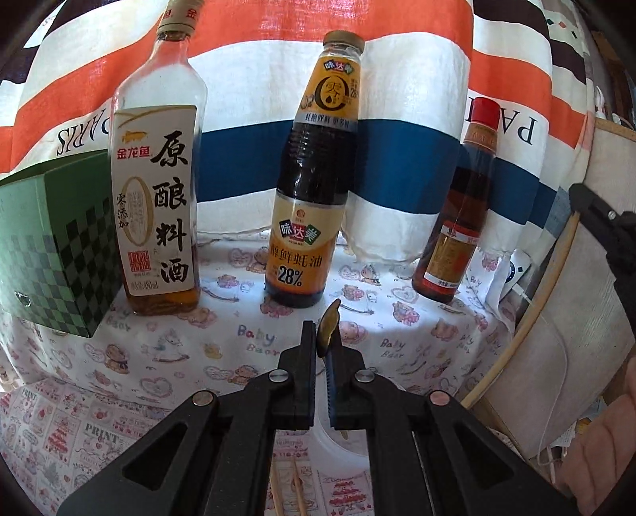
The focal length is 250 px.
1. Compared to the spoon @ (329, 326), how much farther from the lens is point (201, 182)? I need it in inches. Answer in a sentence.
Point (201, 182) sits deeper in the scene than the spoon @ (329, 326), by 3 inches.
2. Let me know the depth of the white cup @ (338, 449). I need it in inches. Answer in a sentence.
The depth of the white cup @ (338, 449) is 6 inches.
3. how far away is the white cup @ (338, 449) from the spoon @ (329, 326)
I need it in inches. Answer in a sentence.
The white cup @ (338, 449) lies at a distance from the spoon @ (329, 326) of about 5 inches.
4. From the camera, how far is point (235, 160)? I need it in inches. Answer in a sentence.
Point (235, 160) sits 7 inches from the camera.
5. Give me the range from the camera to point (341, 275). I need it in inches. Answer in a sentence.
Along the camera's viewing axis, point (341, 275) is 11 inches out.
6. So how far is point (341, 275) from point (457, 272)? I need it in inches. Answer in a sentence.
distance from point (341, 275) to point (457, 272) is roughly 6 inches
7. Which of these is closer to the viewer: point (457, 272) or point (470, 273)? Answer in a sentence.
Comparing how far point (457, 272) and point (470, 273) are from the camera, the nearer is point (457, 272).
